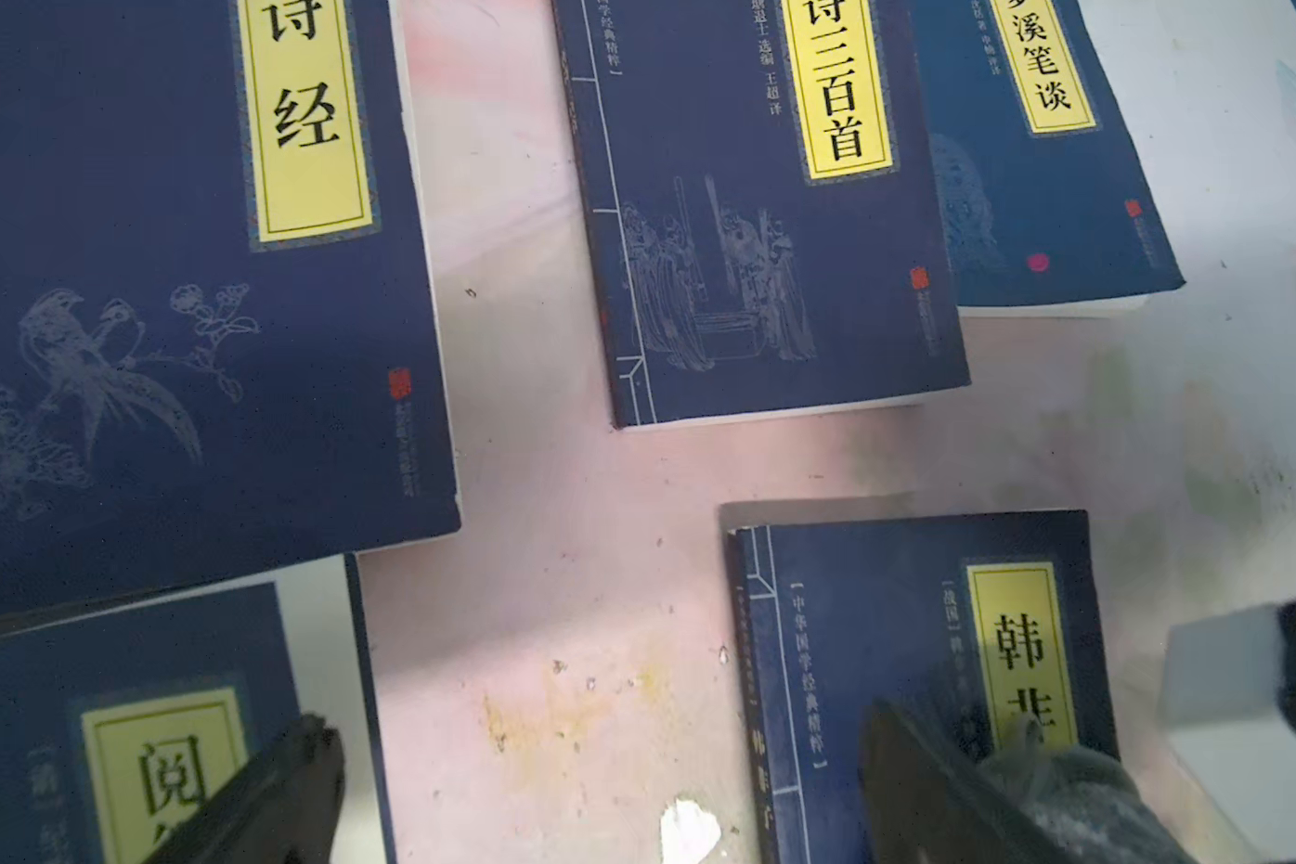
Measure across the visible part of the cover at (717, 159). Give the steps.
Real size ≈ 12.4 cm
Opposite edges: (582, 182), (924, 126)
Size in pixels = √((924 - 582)² + (182 - 126)²) = 347 px
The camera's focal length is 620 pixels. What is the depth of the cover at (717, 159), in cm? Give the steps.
Distance = focal length × real size / size in pixels = 620 × 12.4 / 347 = 22.2 cm
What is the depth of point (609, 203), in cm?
20.7
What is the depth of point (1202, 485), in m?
0.28
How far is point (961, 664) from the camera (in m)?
0.19
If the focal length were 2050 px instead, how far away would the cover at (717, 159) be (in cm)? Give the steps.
Distance = focal length × real size / size in pixels = 2050 × 12.4 / 347 = 73.3 cm
